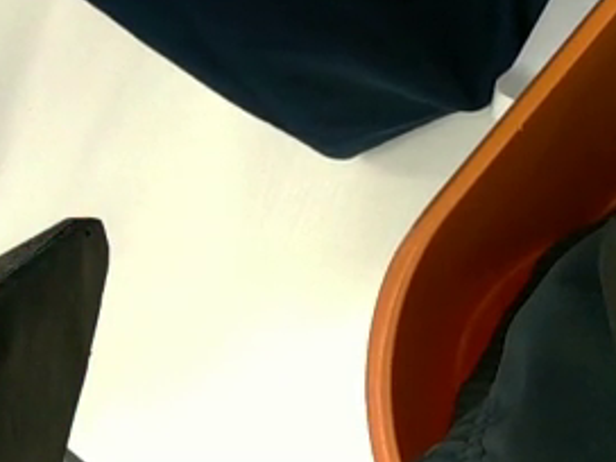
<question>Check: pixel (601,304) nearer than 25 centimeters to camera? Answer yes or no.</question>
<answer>Yes</answer>
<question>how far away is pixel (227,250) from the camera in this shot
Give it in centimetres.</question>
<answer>47.9 centimeters</answer>
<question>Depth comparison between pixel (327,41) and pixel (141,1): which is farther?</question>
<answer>Pixel (327,41)</answer>
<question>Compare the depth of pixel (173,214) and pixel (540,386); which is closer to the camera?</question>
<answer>Pixel (540,386)</answer>
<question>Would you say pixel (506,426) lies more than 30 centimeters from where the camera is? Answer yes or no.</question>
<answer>No</answer>
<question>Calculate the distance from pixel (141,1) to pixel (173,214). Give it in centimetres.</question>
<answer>24.3 centimeters</answer>
